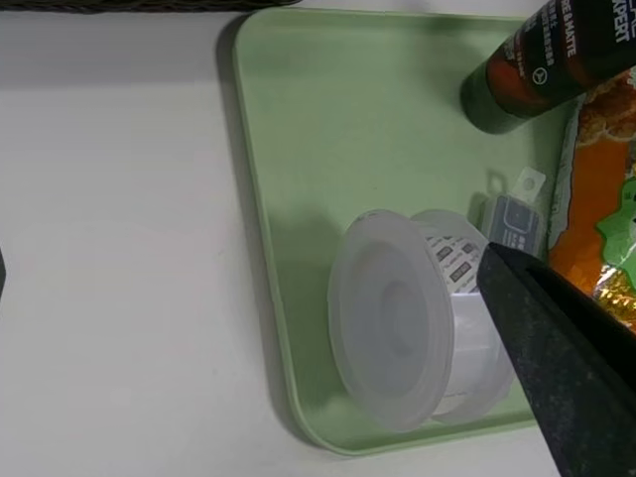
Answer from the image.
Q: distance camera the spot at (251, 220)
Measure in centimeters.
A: 37.0
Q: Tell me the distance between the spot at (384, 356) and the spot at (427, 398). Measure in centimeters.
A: 3.8
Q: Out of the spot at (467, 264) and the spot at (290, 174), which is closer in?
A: spot at (467, 264)
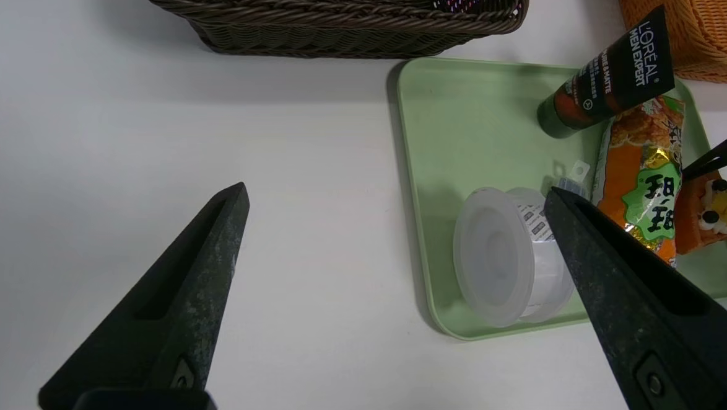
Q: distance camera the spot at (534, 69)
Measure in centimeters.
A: 43.8
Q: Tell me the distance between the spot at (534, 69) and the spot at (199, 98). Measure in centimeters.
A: 34.7
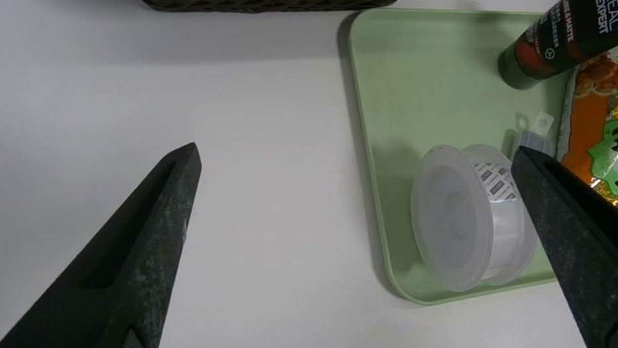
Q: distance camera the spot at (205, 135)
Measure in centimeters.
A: 34.3
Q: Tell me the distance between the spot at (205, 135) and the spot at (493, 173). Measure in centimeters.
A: 22.0
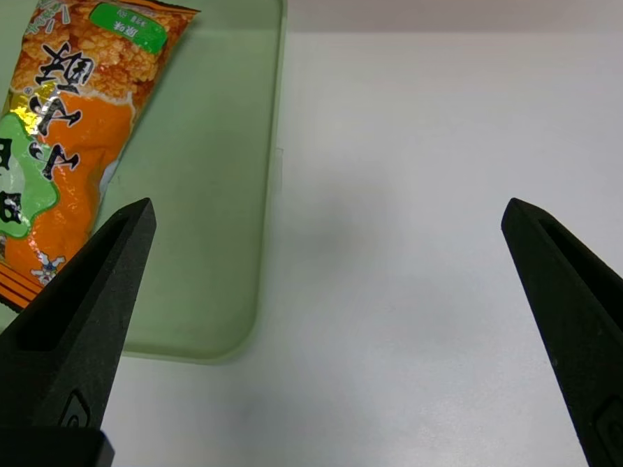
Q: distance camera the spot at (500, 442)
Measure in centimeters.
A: 26.1
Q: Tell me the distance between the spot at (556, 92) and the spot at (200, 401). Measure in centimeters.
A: 29.6
